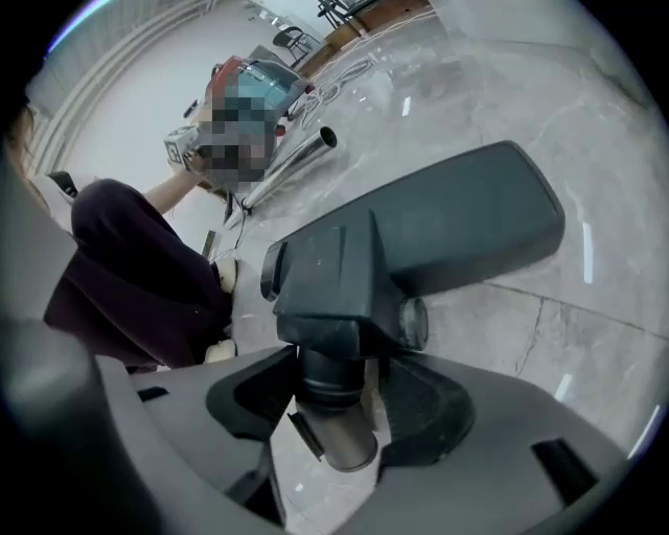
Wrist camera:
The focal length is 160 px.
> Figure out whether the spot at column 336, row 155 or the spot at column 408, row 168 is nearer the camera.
the spot at column 408, row 168
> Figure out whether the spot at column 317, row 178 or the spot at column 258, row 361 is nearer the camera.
the spot at column 258, row 361
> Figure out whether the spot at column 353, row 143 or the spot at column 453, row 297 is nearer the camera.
the spot at column 453, row 297
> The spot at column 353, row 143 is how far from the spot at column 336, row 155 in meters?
0.035 m
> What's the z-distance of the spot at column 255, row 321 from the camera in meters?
0.262 m
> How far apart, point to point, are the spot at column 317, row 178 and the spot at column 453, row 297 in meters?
0.248 m
